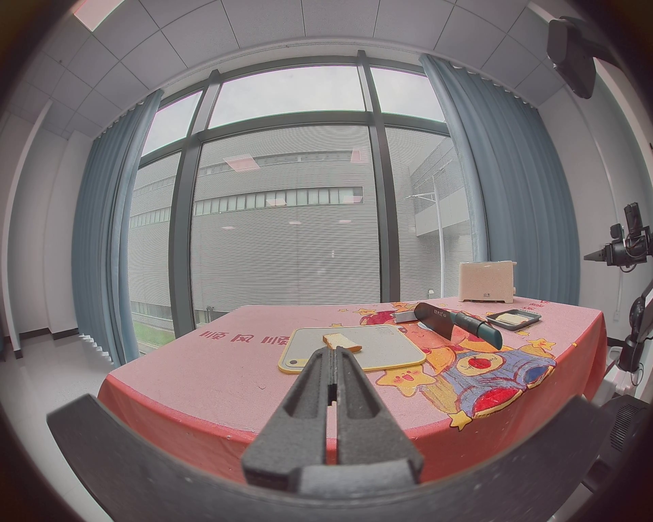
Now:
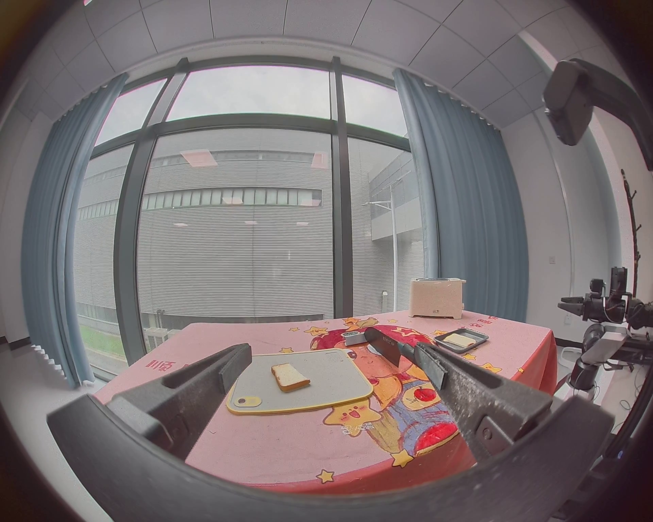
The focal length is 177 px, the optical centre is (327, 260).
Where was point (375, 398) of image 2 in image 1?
[429, 364]
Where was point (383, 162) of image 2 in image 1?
[424, 153]
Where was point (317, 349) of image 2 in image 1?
[366, 324]
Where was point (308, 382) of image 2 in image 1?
[360, 348]
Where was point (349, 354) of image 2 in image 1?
[399, 329]
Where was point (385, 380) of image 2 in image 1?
[438, 350]
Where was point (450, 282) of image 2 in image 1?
[500, 265]
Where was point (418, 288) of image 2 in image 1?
[467, 270]
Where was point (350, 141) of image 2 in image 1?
[388, 131]
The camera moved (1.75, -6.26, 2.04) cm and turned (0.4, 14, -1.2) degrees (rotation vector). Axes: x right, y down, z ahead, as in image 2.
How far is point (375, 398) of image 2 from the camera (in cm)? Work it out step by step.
Same point in image 1: (429, 364)
Lens distortion: too large to triangulate
Depth ≈ 25.6 cm
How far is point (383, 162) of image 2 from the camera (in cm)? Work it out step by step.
Same point in image 1: (424, 153)
Lens distortion: too large to triangulate
Depth ≈ 121.1 cm
